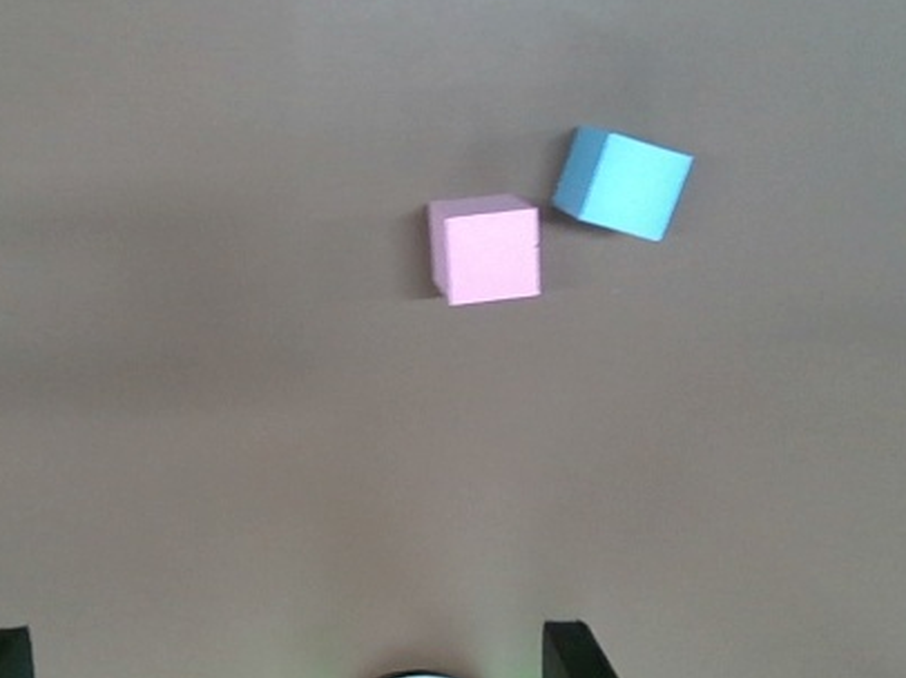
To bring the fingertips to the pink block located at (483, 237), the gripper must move 10.4 cm to the right, 7.0 cm up and 41.6 cm forward.
